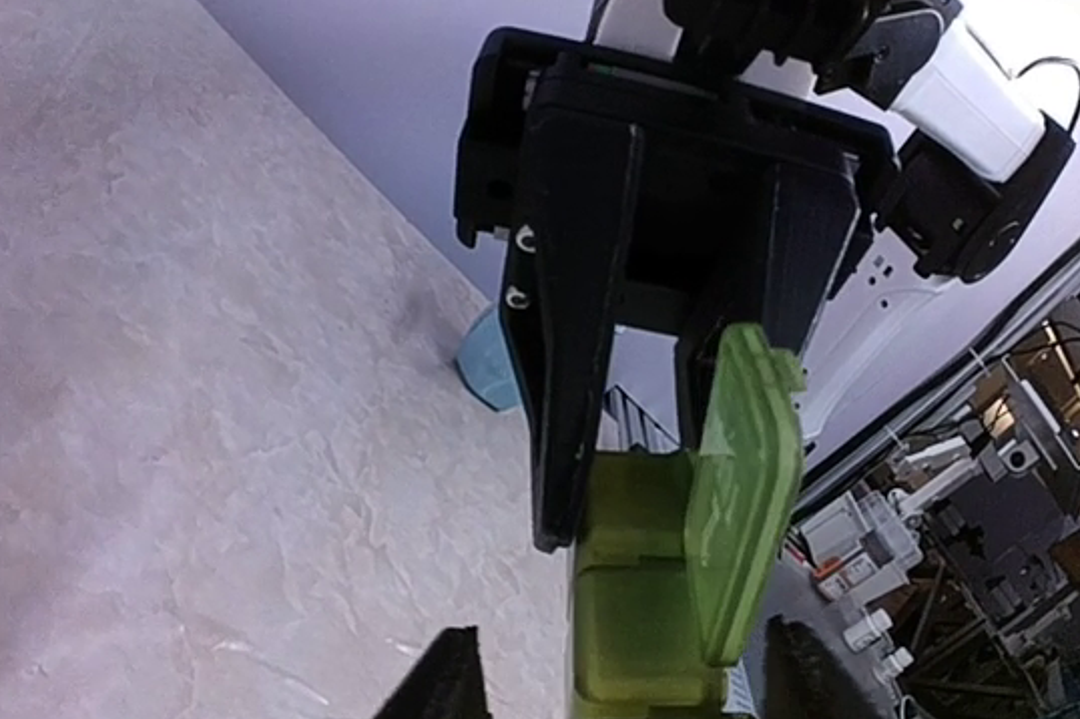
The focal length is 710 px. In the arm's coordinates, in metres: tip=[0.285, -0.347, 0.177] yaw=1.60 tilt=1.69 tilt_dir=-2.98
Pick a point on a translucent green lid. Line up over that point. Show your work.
Translucent green lid: pixel (749, 454)
Going straight down, the gripper lands at: (625, 655)
Error right in the image ≈ -0.017 m (as if seen from straight overhead; perspective puts the point's pixel right of the landing spot)
Error up in the image ≈ -0.005 m (as if seen from straight overhead; perspective puts the point's pixel above the landing spot)
Image right, in the arm's axes = (cos(yaw), sin(yaw)) = (cos(1.60), sin(1.60)) = (-0.029, 1.000)
Image up, in the arm's axes = (-sin(yaw), cos(yaw)) = (-1.000, -0.029)
Move = error right × image right + error up × image up = -0.017 × (-0.029, 1.000) + (-0.005) × (-1.000, -0.029) = (0.005, -0.017) m
Target = tip + move = (0.285, -0.347) + (0.005, -0.017) = (0.290, -0.364) m
Length of the move = √(0.005² + (-0.017)²) = 0.018 m
Lined up already (within 0.02 m)? 0.018 < 0.02, so yes
